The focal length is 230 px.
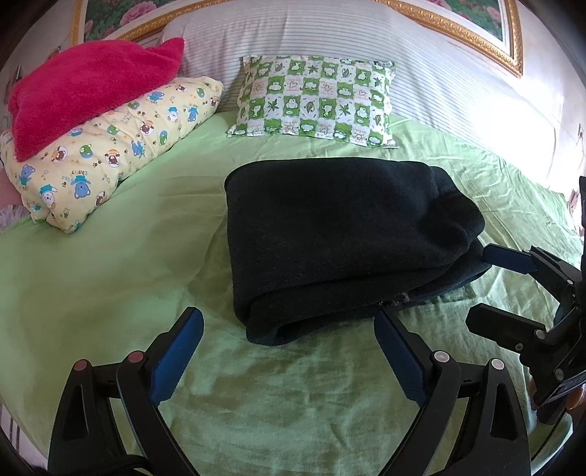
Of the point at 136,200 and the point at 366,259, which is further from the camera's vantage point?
the point at 136,200

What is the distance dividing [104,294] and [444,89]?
2.502 feet

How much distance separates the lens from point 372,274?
125 mm

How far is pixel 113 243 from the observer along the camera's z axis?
20.5 centimetres

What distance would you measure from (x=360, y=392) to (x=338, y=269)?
0.085 meters

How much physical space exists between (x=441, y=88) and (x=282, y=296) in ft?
2.112

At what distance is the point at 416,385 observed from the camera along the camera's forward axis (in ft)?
0.202

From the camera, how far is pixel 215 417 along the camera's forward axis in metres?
0.102

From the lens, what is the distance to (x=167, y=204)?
258 mm

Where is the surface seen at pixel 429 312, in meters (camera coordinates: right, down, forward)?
(0.124, 0.059, 0.164)

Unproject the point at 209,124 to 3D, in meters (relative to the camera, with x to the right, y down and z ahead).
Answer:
(-0.187, -0.289, 0.458)

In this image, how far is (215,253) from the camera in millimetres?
204

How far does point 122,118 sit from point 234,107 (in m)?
0.305

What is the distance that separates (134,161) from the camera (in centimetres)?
30.3

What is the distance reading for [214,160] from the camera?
1.139 ft

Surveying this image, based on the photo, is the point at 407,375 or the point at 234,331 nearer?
the point at 407,375

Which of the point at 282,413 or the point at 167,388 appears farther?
the point at 282,413

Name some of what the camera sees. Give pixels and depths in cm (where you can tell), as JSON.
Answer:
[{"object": "red blanket", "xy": [91, 87]}, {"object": "green bedsheet", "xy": [109, 278], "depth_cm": 16.9}, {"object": "pants", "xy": [340, 241], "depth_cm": 13.1}]
